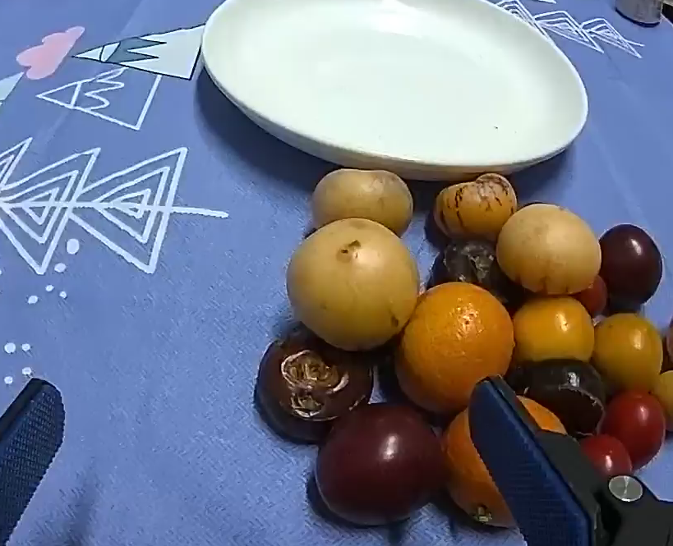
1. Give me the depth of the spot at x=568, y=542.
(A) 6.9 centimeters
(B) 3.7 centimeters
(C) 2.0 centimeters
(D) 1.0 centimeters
(A) 6.9 centimeters
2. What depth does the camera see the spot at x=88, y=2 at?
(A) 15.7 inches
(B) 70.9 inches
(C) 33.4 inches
(A) 15.7 inches
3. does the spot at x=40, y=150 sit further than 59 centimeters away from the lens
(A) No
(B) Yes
(A) No
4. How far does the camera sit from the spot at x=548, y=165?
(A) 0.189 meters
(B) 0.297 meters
(B) 0.297 meters
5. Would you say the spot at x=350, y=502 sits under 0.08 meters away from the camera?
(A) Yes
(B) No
(B) No
